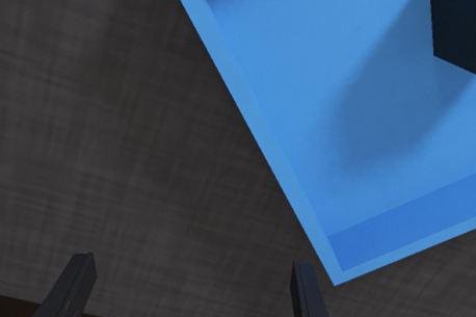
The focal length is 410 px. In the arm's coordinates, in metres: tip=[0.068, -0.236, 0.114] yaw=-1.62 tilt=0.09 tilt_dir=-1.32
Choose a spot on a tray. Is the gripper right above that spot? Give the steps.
Tray: pixel (355, 48)
Spot straight below the gripper: (196, 147)
Gap right in the picture ≈ 0.069 m
Gap up in the picture ≈ 0.048 m
Picture right, in the arm's axes = (cos(yaw), sin(yaw)) = (cos(-1.62), sin(-1.62)) = (-0.049, -0.999)
Picture up, in the arm's axes = (-sin(yaw), cos(yaw)) = (0.999, -0.049)
Move = gap right × picture right + gap up × picture up = 0.069 × (-0.049, -0.999) + 0.048 × (0.999, -0.049) = (0.045, -0.071) m
Target = tip + move = (0.068, -0.236) + (0.045, -0.071) = (0.113, -0.307) m
Distance to move = √(0.045² + (-0.071)²) = 0.084 m
Lined up (within 0.02 m)? 0.084 ≥ 0.02, so no
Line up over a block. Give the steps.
Block: pixel (475, 14)
Spot straight below the gripper: (196, 147)
Gap right in the picture ≈ 0.096 m
Gap up in the picture ≈ 0.068 m
Picture right, in the arm's axes = (cos(yaw), sin(yaw)) = (cos(-1.62), sin(-1.62)) = (-0.049, -0.999)
Picture up, in the arm's axes = (-sin(yaw), cos(yaw)) = (0.999, -0.049)
Move = gap right × picture right + gap up × picture up = 0.096 × (-0.049, -0.999) + 0.068 × (0.999, -0.049) = (0.063, -0.099) m
Target = tip + move = (0.068, -0.236) + (0.063, -0.099) = (0.131, -0.335) m
Distance to move = √(0.063² + (-0.099)²) = 0.117 m
Lined up to begin with (within 0.02 m)? 0.117 ≥ 0.02, so no
